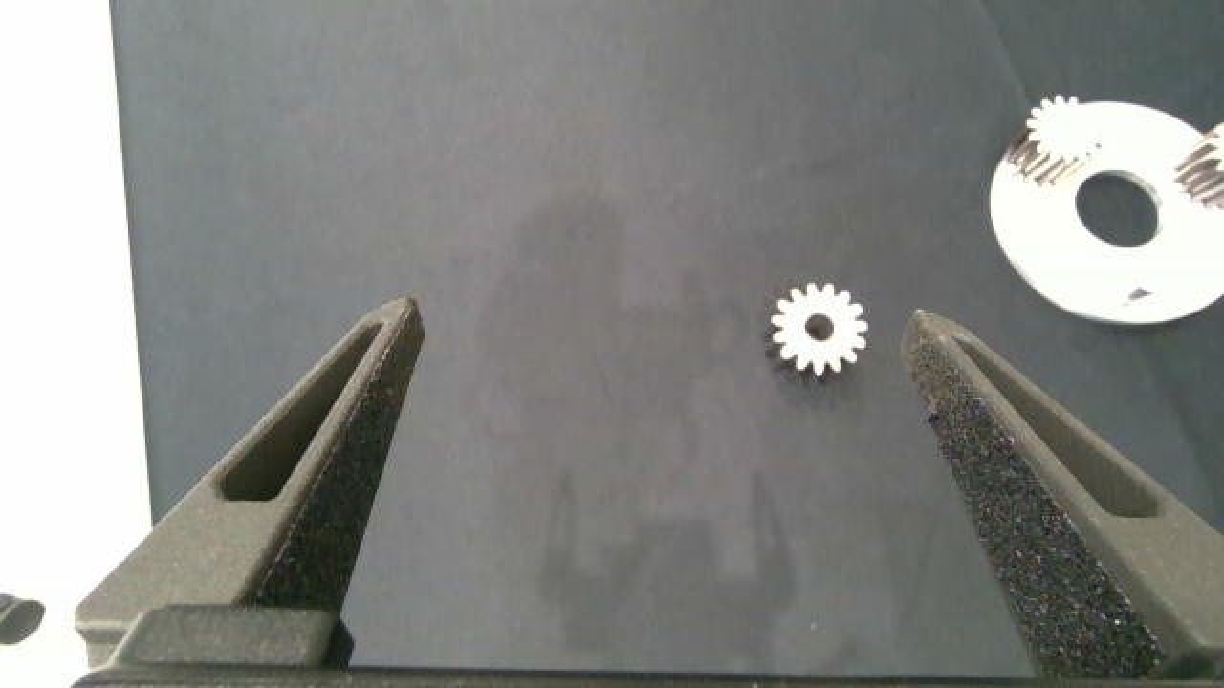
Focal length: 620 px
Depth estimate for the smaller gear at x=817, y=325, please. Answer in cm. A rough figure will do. about 34 cm
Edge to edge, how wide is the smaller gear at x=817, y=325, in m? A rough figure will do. about 0.05 m
